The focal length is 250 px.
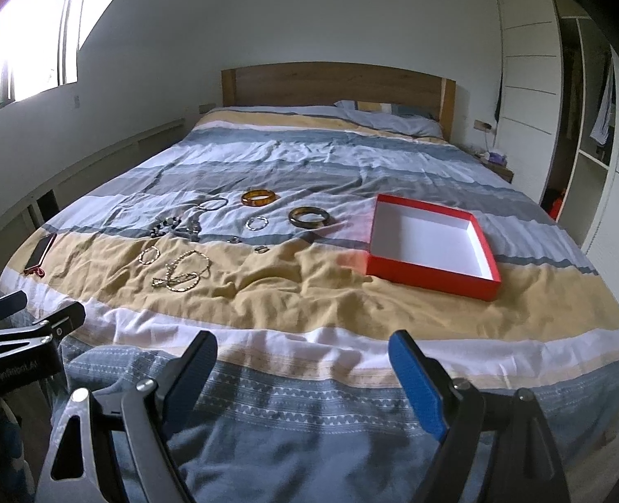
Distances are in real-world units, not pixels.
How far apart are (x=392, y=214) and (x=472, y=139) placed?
193.8cm

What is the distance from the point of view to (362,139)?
114.1 centimetres

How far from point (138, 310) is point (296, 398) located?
24.0 cm

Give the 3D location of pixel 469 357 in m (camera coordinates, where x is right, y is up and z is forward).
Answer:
(0.179, -0.115, 0.220)

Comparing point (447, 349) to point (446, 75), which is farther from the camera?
point (446, 75)

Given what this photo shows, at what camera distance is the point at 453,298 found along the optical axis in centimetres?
30.4

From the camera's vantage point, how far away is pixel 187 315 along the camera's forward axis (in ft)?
0.868

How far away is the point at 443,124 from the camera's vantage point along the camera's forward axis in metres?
1.600

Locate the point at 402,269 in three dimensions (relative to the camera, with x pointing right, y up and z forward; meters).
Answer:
(0.122, -0.022, 0.316)

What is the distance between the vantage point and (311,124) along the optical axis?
139.0cm

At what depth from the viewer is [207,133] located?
1.274m

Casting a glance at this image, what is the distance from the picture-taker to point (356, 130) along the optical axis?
1.348 metres

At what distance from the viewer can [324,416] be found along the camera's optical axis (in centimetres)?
18.2

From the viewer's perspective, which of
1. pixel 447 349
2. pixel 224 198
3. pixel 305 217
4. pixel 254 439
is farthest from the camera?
pixel 224 198

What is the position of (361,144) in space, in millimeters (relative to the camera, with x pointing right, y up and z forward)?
(236, 483, 1046)

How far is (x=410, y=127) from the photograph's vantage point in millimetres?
1439

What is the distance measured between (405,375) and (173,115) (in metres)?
2.406

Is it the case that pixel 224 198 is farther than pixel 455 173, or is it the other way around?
pixel 455 173

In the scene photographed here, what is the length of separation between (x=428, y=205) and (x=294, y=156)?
1.687 feet

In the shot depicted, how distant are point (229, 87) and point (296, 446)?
7.334 ft

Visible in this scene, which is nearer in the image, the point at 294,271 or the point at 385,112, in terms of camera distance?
the point at 294,271

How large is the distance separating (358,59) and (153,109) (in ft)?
5.321

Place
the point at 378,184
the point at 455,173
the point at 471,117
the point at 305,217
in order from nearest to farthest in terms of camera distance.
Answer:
the point at 305,217 < the point at 378,184 < the point at 455,173 < the point at 471,117
